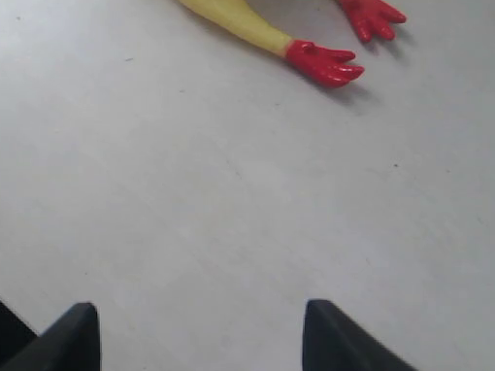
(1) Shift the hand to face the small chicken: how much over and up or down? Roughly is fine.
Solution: 0.11 meters right and 0.08 meters up
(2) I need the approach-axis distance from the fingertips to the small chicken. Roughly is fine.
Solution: 0.22 meters
